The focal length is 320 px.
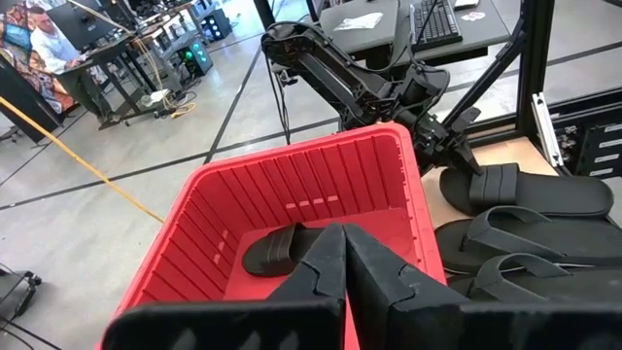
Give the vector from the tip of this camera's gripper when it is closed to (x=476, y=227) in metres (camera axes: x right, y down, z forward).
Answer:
(0.258, 0.061, 0.405)

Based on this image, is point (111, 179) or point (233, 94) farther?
point (233, 94)

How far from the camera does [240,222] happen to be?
2.381 ft

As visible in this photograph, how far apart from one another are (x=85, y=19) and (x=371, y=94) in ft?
15.69

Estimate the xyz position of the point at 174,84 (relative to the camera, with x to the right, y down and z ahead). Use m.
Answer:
(-2.005, -1.359, 4.510)

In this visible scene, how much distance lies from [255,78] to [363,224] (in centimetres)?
383.4

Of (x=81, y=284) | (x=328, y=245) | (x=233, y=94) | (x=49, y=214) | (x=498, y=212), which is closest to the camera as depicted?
(x=328, y=245)

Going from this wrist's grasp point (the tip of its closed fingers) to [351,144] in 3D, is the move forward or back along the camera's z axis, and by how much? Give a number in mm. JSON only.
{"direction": "forward", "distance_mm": 477}

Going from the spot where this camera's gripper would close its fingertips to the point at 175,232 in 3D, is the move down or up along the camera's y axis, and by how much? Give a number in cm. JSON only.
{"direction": "down", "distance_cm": 7.7}

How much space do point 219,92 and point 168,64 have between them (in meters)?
0.95

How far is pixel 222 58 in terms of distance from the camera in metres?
5.27

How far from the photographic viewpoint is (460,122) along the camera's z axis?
568 mm

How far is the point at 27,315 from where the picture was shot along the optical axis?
7.054 ft

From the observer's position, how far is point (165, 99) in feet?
13.95

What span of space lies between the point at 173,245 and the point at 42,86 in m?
6.06

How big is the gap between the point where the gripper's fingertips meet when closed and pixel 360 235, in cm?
1.7

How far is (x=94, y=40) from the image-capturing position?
157.91 inches

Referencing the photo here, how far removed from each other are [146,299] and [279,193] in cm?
31.4

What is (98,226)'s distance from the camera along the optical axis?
2.71 m

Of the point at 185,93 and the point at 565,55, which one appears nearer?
the point at 565,55

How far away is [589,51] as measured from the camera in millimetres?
2308

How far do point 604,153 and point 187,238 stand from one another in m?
0.93

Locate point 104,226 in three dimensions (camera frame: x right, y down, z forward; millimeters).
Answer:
(-1797, 409, 2679)

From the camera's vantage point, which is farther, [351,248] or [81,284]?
[81,284]

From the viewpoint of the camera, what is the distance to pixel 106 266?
7.430 ft

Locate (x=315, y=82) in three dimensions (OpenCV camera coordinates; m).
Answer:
(0.004, -0.214, 0.701)

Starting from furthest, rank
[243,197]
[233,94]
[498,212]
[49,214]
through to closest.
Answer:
1. [233,94]
2. [49,214]
3. [243,197]
4. [498,212]
